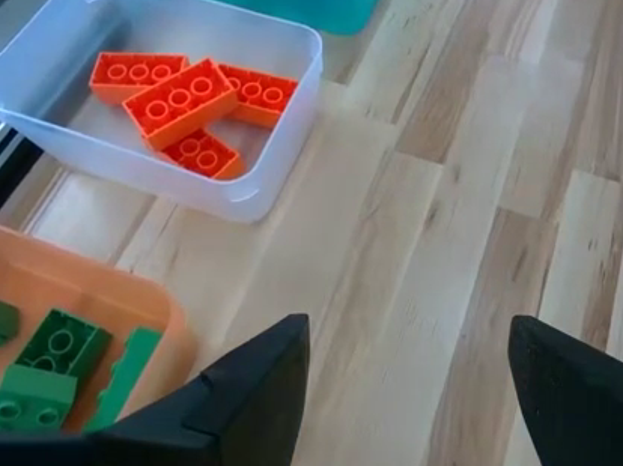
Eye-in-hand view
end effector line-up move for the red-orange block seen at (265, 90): 3.4 inches left, then 1.9 inches up
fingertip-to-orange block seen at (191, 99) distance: 10.7 inches
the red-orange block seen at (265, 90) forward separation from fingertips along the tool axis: 10.2 inches
